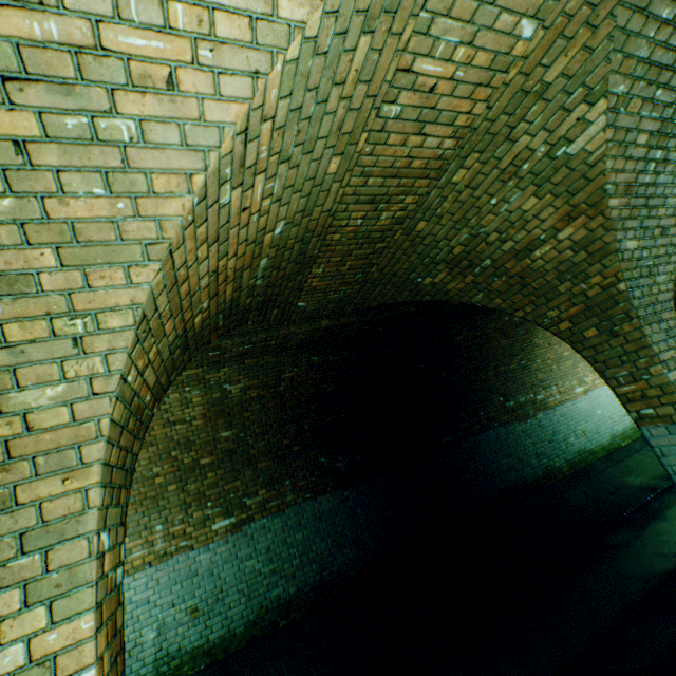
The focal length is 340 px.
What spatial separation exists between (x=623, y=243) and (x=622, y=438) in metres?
9.40

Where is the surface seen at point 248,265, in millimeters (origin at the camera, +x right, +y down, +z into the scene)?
(-706, -572, 2674)

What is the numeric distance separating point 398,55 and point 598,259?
2.62 m

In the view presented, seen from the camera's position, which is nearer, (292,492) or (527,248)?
(527,248)

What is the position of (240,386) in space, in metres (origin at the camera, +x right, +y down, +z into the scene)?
(-1.68, 0.82, 5.80)

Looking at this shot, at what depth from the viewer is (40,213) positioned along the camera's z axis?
51.3 inches

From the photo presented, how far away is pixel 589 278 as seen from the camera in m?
3.31

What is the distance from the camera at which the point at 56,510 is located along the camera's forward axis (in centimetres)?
139

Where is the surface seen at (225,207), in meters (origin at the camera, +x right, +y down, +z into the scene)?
(-0.61, -0.71, 1.84)

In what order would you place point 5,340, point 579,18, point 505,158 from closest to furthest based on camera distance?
point 5,340
point 579,18
point 505,158

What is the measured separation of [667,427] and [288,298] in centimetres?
403

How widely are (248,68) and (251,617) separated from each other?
7.03 meters

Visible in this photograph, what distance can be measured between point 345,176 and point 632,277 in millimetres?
2883

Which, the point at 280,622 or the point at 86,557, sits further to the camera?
the point at 280,622

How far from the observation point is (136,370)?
1732 millimetres

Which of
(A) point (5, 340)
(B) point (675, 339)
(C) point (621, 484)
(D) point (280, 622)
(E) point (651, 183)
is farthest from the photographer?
(C) point (621, 484)

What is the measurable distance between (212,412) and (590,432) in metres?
9.94

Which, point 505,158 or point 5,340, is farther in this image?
point 505,158

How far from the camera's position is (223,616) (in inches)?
211

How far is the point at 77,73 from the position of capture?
119cm

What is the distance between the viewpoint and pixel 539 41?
2010 mm

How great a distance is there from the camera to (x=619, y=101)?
235 centimetres

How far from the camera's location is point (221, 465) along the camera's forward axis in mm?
6031
